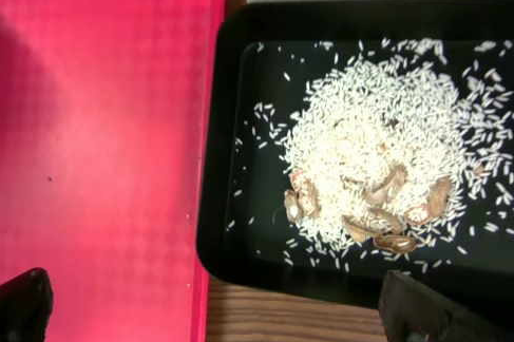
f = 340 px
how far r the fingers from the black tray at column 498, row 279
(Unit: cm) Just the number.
22.1

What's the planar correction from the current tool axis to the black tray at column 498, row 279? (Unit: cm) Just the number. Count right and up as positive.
[18.0, -8.7]

